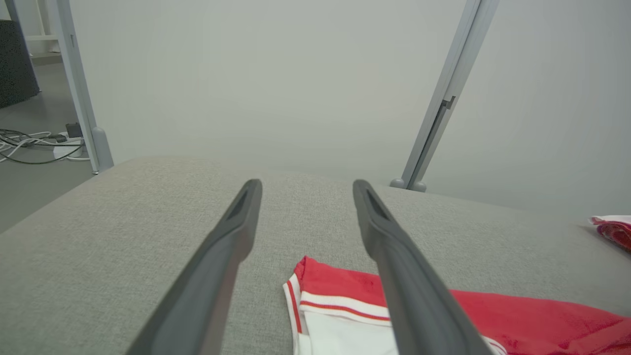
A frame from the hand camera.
distance camera point (383, 259)
Roughly is fine. 0.07 m
distance camera point (77, 13)
Roughly is fine. 0.61 m
distance camera point (467, 229)
Roughly is fine. 0.36 m
distance camera point (261, 317)
Roughly is fine. 0.21 m
distance camera point (311, 59)
Roughly is fine. 0.62 m
